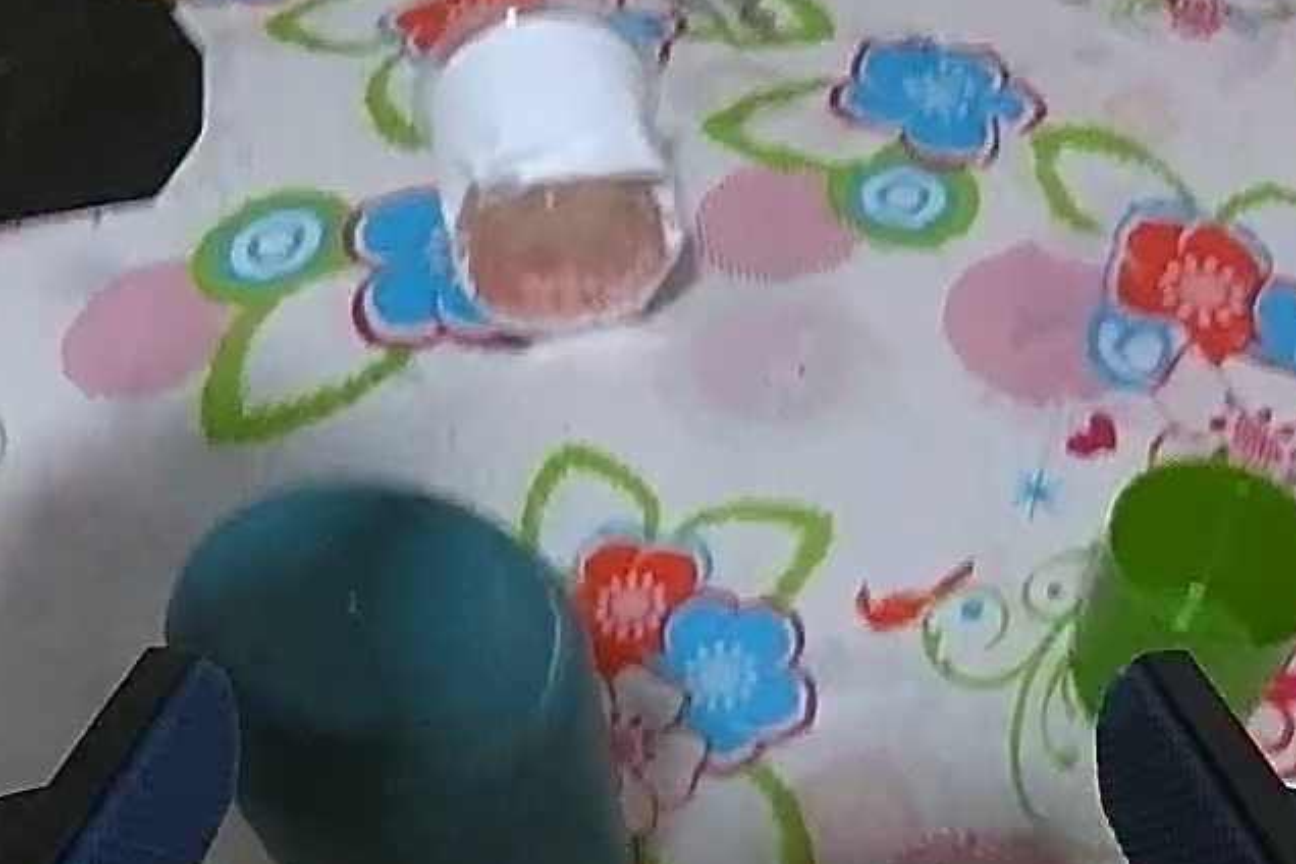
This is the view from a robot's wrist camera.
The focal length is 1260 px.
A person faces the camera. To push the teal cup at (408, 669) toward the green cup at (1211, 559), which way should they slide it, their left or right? left
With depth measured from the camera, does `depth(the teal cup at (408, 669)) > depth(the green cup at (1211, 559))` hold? no
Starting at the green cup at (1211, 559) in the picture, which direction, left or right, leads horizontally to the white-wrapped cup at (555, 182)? left
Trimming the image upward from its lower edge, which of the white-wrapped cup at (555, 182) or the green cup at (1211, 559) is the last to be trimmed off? the white-wrapped cup
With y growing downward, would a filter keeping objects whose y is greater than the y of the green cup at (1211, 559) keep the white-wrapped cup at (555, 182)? no
